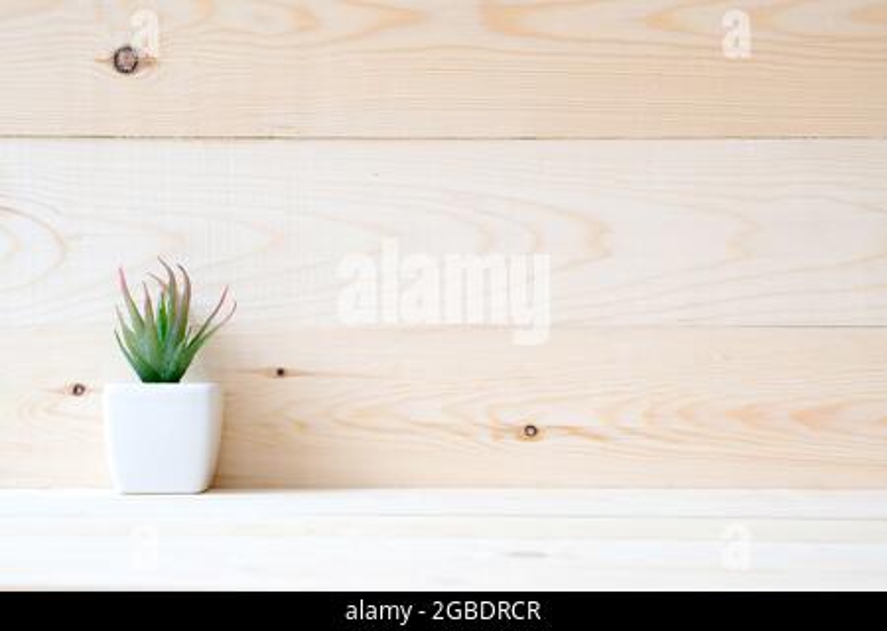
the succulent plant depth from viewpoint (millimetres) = 956
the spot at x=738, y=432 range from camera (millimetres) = 989
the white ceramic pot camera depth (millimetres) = 942
